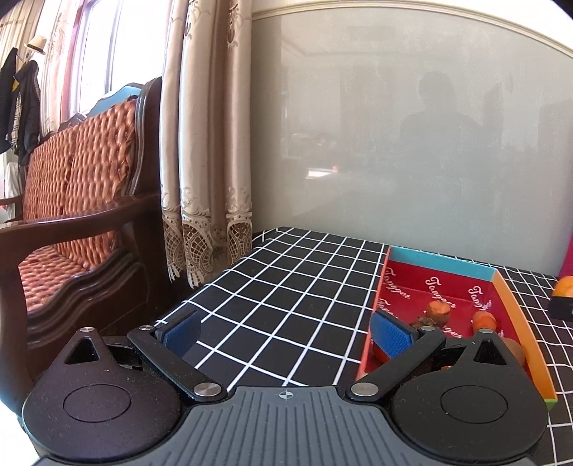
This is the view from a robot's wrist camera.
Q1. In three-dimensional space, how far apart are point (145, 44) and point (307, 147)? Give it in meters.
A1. 0.913 m.

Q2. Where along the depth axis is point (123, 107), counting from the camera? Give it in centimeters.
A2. 57.4 cm.

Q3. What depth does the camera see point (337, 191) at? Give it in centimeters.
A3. 56.3 cm.

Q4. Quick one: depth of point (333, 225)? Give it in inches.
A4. 23.3 in.

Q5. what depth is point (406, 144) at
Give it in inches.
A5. 18.5 in.

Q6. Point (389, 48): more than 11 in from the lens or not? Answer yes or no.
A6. Yes.

